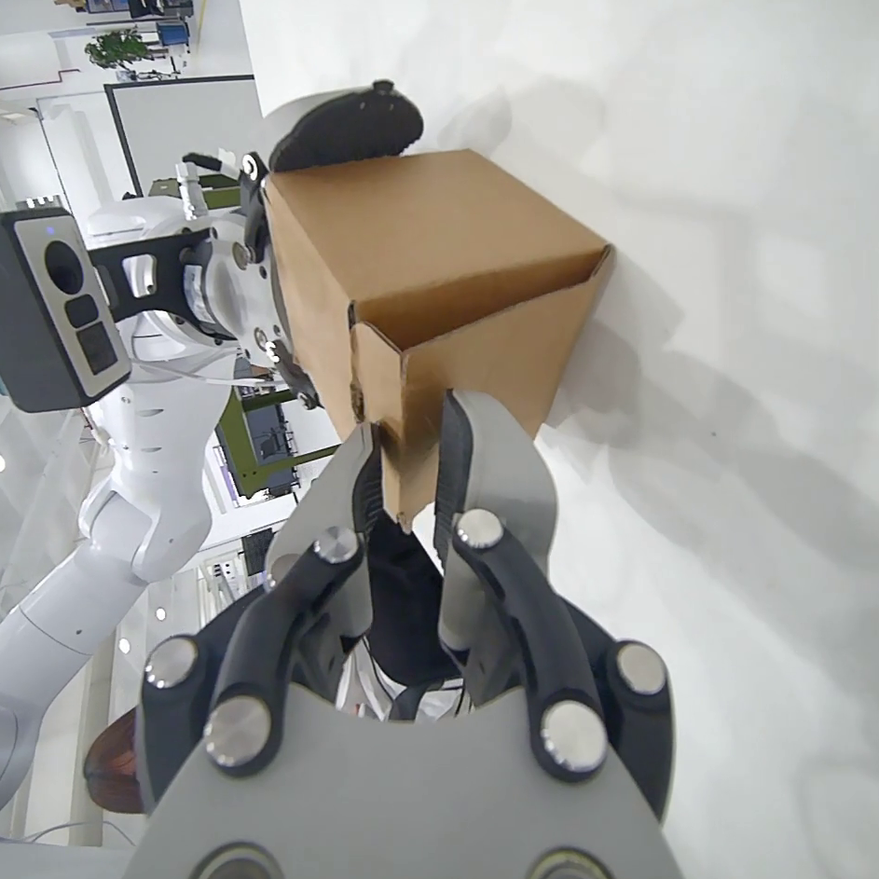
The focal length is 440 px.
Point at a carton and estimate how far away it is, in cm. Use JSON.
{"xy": [427, 274], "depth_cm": 11.2}
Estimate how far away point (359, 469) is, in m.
0.11
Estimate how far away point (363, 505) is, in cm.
10.7
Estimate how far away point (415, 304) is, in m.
0.11
